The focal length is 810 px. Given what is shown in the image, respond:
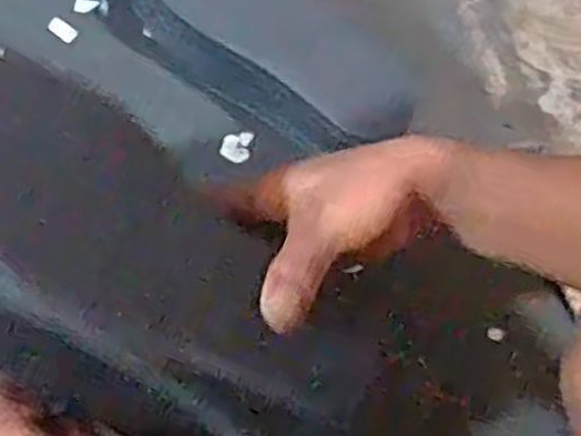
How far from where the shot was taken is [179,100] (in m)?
0.672

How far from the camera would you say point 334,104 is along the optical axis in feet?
2.239

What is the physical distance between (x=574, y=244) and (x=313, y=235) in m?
0.141

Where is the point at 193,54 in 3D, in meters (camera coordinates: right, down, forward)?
(-0.083, -0.139, 0.678)

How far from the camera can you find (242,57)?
0.678 m

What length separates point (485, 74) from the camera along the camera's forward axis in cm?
70.7

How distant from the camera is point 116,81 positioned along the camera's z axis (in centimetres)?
66.9

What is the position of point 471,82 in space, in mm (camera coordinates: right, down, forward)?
(154, -117, 703)

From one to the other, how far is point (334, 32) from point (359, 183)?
317mm

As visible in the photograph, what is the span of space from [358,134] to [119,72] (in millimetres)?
209

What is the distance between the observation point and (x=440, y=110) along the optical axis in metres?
0.697

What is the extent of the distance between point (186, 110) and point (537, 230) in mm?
336

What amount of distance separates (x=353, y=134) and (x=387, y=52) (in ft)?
0.263

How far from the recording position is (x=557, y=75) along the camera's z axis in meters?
0.708

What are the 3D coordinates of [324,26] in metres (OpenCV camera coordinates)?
(0.029, -0.166, 0.695)

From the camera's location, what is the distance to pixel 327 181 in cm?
40.9

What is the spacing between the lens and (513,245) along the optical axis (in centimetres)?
43.4

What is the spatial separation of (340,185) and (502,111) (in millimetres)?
337
